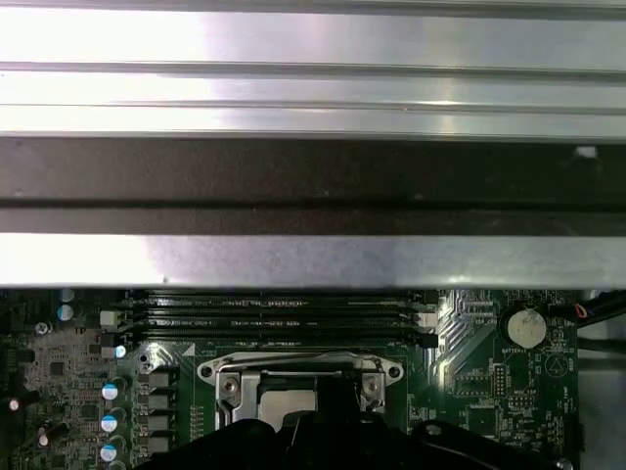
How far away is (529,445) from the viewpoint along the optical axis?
0.198 metres

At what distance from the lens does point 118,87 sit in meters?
0.219

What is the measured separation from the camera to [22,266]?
0.156 feet

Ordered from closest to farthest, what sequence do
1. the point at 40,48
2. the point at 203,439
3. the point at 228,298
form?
the point at 203,439 < the point at 228,298 < the point at 40,48

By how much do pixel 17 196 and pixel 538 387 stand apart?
0.758 feet

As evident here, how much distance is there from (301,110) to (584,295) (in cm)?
19.1

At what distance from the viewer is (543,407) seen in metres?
0.199

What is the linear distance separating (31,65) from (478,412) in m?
0.309

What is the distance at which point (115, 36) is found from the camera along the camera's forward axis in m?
0.218

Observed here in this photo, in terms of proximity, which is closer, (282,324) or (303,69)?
(282,324)

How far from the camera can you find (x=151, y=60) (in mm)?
219

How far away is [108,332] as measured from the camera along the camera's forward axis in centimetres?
18.2

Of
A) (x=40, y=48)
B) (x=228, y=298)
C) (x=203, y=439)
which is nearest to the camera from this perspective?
(x=203, y=439)

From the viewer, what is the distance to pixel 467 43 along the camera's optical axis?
0.223 meters

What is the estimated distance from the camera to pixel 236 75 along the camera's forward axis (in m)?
0.221

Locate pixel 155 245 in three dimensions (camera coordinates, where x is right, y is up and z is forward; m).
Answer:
(-0.019, -0.001, 0.048)

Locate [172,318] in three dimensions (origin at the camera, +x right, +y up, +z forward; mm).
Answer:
(-70, -39, 194)

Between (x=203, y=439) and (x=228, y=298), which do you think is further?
(x=228, y=298)

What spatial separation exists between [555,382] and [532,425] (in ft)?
0.082

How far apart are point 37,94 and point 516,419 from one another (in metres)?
0.314

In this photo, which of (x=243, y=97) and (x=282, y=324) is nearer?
(x=282, y=324)

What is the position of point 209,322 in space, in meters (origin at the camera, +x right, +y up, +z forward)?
(-0.051, -0.041, 0.195)
